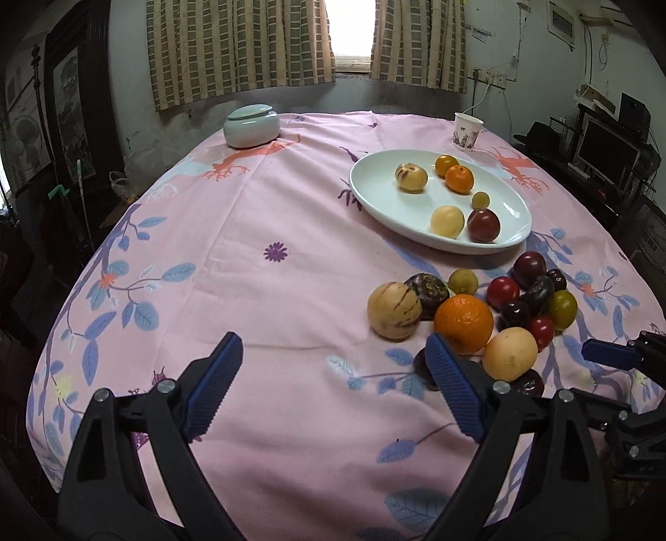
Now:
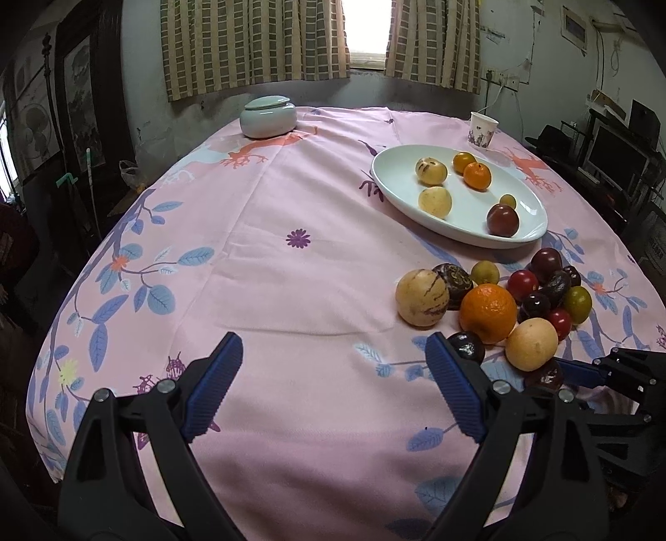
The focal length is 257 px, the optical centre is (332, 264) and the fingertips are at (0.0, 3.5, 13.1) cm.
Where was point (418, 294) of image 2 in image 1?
[387, 308]
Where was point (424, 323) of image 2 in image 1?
[398, 335]
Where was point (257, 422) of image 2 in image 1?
[237, 432]
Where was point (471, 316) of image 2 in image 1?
[444, 328]
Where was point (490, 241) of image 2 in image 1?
[470, 248]
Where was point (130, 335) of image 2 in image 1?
[119, 351]
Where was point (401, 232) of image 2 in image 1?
[378, 242]
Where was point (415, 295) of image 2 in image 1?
[384, 310]
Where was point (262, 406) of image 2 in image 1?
[241, 417]
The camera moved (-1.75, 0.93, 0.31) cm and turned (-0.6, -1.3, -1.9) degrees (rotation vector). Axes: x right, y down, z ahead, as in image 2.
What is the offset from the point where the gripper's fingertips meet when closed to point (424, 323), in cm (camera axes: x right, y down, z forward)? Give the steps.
Match in image 1: (398, 335)
Lens distortion: too large to triangulate
Depth by eye ≈ 17.4 cm
Right of the camera ≈ 6.7 cm
Down from the camera ≈ 4.3 cm
From the fingertips = (right, down, depth) - fingertips = (6.7, 4.3, 17.4) - (0.0, 3.5, 13.1) = (6.7, 0.8, 4.3) cm
Would closing now pinch that exact spot? no
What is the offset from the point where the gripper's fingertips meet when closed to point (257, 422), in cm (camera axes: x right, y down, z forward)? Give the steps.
Match in image 1: (237, 432)
Lens distortion: too large to triangulate
Depth by eye ≈ 13.1 cm
Right of the camera ≈ -4.6 cm
Down from the camera ≈ 9.7 cm
From the fingertips = (right, down, depth) - fingertips = (-4.6, 9.7, 13.1) - (0.0, 3.5, 13.1) = (-4.6, 6.2, 0.0) cm
Would closing now pinch that exact spot? no
